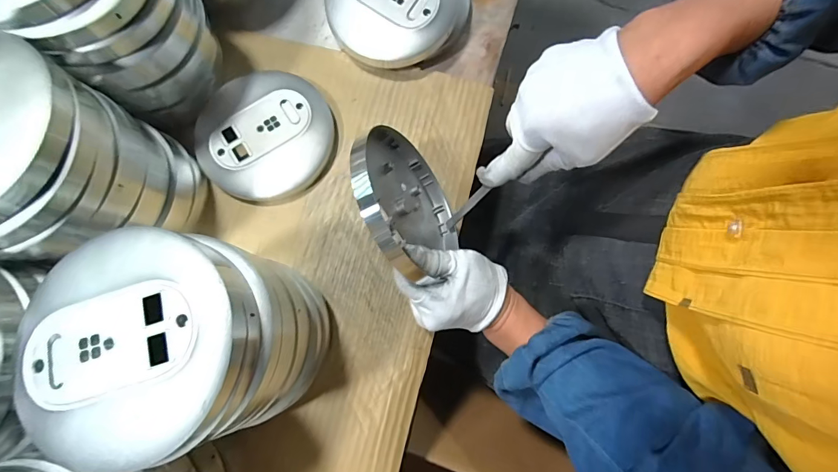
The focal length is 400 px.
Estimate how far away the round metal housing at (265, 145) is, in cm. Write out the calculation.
Edge pixels: (194, 137), (336, 137)
Actual size: about 14.3 cm
Size in the image = 336 - 194 = 142 px
Distance = focal length * actual size / size in the image = 400 * 14.3 / 142 = 40.3 cm
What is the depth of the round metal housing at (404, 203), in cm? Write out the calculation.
Edge pixels: (354, 144), (423, 276)
Actual size: about 12.9 cm
Size in the image = sqrt((423 - 354)^2 + (276 - 144)^2) = 149 px
Distance = focal length * actual size / size in the image = 400 * 12.9 / 149 = 34.6 cm
